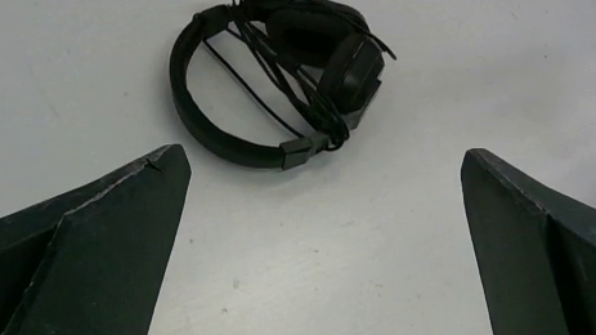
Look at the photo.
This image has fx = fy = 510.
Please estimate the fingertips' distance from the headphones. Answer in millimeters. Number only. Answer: 328
